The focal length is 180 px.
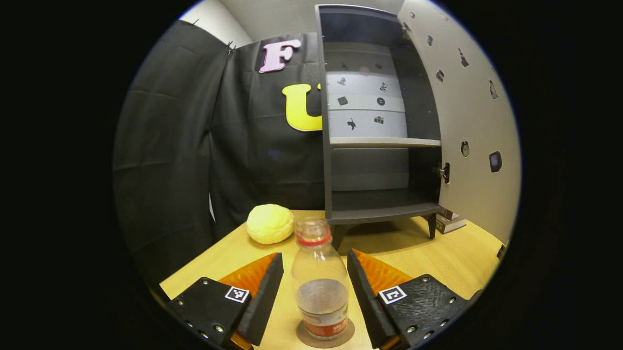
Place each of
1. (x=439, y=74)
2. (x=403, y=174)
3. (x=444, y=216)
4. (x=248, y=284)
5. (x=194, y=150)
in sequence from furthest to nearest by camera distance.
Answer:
(x=194, y=150) → (x=403, y=174) → (x=444, y=216) → (x=439, y=74) → (x=248, y=284)

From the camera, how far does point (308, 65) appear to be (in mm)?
898

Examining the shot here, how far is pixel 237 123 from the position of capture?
0.985 meters

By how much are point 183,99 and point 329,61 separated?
100.6cm

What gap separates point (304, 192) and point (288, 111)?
20.84 inches

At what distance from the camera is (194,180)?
97.0cm

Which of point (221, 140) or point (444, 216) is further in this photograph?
point (221, 140)

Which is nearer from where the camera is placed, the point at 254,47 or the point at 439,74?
the point at 439,74

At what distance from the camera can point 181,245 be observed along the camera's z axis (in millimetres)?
783

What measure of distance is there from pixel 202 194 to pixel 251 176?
435 mm

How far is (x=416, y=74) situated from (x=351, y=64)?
1.097ft

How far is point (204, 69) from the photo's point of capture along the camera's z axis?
3.041ft

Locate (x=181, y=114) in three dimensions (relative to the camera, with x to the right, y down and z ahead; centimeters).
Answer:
(-88.9, -46.0, 84.3)

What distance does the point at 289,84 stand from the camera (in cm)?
92.3

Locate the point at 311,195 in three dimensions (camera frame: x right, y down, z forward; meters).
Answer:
(0.000, 0.132, 0.948)

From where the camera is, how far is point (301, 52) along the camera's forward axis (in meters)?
0.902

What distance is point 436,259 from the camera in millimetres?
337

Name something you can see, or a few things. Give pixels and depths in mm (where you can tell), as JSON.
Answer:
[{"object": "clear bottle", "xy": [320, 285]}, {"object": "yellow ball", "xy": [270, 224], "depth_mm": 529}, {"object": "round brown coaster", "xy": [325, 343]}, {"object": "dark cabinet", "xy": [381, 137]}]
